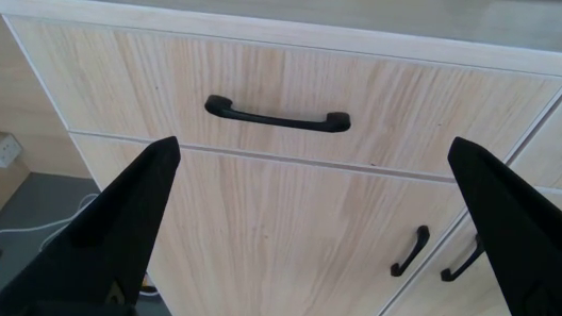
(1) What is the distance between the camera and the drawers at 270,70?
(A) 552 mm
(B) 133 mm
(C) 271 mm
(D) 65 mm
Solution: C
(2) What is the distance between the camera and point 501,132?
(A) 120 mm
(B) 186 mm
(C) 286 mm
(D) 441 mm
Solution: C
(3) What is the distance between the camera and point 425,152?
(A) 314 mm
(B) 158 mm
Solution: A
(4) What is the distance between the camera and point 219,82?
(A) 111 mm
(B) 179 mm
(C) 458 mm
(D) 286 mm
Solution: D
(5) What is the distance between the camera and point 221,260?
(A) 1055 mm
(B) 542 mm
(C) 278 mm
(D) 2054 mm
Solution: B
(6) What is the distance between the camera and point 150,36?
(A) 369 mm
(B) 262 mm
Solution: B
